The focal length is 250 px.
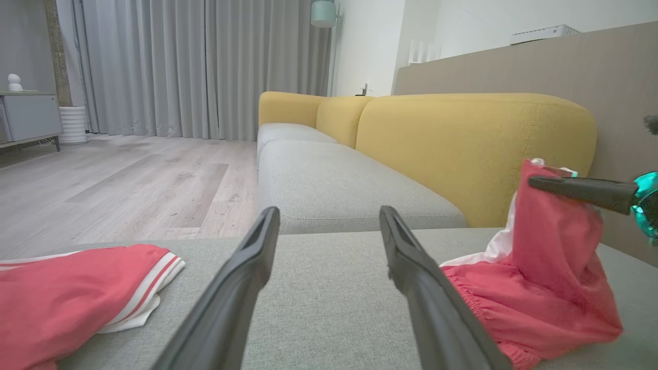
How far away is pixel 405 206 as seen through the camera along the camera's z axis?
0.68 metres

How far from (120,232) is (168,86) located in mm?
2761

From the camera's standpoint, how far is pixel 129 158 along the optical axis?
6.978ft

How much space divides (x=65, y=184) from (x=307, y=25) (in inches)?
123.55

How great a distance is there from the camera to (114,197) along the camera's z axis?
4.442 ft

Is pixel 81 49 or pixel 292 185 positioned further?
pixel 81 49

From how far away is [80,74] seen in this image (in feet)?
9.01

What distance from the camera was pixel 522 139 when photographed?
0.64m

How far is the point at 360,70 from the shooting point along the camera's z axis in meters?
2.43

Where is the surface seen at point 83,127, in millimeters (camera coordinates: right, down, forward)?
(-2495, -697, 2431)

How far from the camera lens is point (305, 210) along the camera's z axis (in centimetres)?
60.3

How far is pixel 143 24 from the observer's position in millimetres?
2794

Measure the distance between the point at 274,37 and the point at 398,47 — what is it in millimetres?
2148

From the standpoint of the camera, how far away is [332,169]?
890 mm

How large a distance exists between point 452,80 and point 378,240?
122.0cm

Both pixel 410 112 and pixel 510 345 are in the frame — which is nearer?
pixel 510 345

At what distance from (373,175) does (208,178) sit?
1412 millimetres

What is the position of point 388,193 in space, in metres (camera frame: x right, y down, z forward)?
(0.171, -0.006, 0.722)

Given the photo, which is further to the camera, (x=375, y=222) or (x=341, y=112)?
(x=341, y=112)

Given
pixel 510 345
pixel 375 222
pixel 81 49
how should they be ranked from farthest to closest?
pixel 81 49 → pixel 375 222 → pixel 510 345

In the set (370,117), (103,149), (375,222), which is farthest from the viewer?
(103,149)

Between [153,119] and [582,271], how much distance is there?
398.3 cm

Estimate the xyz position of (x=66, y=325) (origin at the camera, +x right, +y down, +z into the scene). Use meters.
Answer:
(-0.192, 0.094, 0.171)
